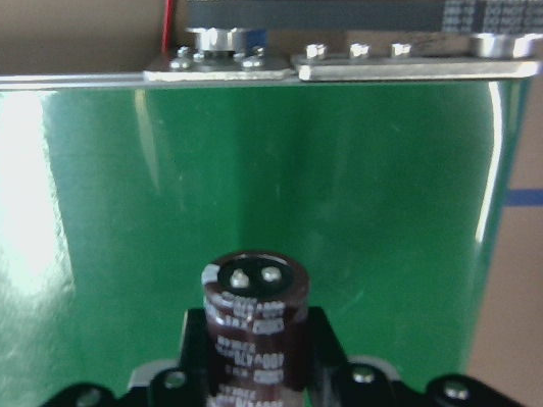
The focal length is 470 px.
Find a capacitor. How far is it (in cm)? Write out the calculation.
Position in the image: (255, 290)
Edges: (207, 328), (305, 328)
Size in the image = 305 − 207 = 98 px
Actual size ≈ 2.8 cm
Depth = focal length × actual size / size in the image = 470 × 2.8 / 98 = 13.4 cm
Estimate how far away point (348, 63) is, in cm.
15.2
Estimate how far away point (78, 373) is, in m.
0.192
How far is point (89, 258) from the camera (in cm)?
17.5
